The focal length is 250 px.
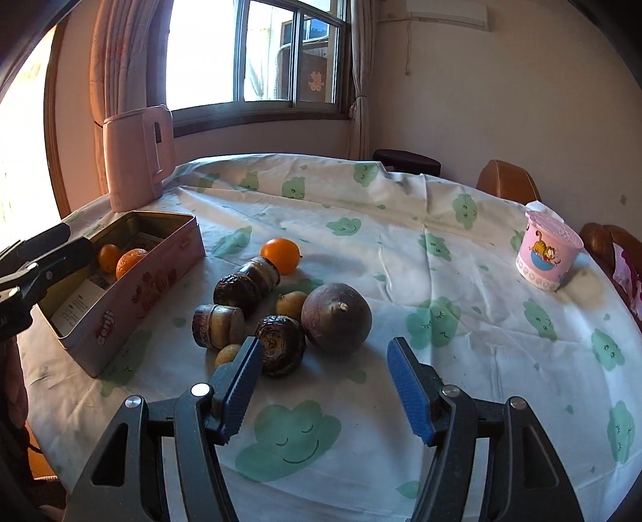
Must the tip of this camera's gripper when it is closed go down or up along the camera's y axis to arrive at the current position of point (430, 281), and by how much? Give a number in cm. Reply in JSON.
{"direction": "up", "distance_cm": 3.2}

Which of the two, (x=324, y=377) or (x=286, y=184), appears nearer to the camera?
(x=324, y=377)

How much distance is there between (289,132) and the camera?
60.73 inches

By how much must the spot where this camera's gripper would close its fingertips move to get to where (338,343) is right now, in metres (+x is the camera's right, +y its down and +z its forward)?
(0.008, 0.006, 0.023)

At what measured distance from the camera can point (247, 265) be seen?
0.204m

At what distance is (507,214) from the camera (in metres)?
0.322

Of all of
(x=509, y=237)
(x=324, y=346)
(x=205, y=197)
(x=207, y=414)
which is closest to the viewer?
(x=207, y=414)

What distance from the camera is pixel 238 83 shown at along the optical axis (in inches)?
42.77

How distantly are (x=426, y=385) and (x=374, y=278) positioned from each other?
17.3 centimetres

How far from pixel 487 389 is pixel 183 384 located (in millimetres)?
221

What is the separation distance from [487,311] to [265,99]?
1807mm

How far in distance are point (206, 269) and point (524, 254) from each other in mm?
406

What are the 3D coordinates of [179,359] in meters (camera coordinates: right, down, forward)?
(-0.108, 0.062, 0.155)

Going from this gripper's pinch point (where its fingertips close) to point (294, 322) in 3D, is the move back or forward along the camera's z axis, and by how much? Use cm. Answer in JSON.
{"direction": "forward", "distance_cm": 2.8}

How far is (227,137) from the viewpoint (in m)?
1.190

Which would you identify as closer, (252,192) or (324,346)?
(324,346)

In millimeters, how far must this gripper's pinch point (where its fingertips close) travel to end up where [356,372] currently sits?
47

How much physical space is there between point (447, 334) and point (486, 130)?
7.767ft

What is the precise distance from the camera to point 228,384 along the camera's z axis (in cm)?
7.5

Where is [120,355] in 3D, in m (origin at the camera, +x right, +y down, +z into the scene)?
(-0.168, 0.065, 0.145)

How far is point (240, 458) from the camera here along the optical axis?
10.7cm

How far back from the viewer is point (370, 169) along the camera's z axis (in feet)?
1.270

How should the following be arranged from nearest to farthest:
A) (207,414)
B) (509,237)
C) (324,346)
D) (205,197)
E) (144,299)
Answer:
(207,414)
(324,346)
(144,299)
(509,237)
(205,197)

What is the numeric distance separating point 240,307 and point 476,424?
168 mm

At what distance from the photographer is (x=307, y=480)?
0.329 feet

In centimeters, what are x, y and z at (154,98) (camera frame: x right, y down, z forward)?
(-80.7, -84.7, 72.6)

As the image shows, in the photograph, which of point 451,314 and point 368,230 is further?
point 368,230
